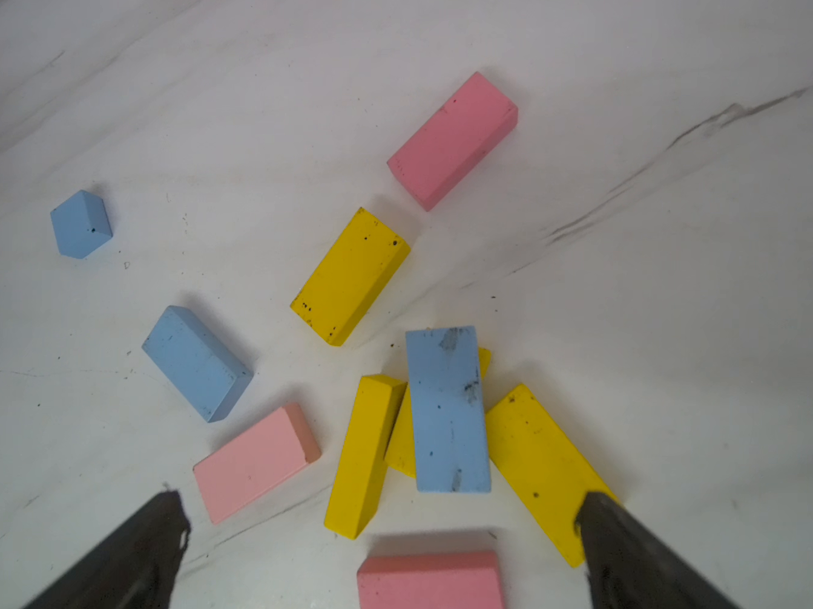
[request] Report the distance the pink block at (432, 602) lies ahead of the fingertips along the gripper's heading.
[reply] 1.4 inches
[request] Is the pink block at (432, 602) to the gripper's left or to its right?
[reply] right
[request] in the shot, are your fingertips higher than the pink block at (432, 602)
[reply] yes
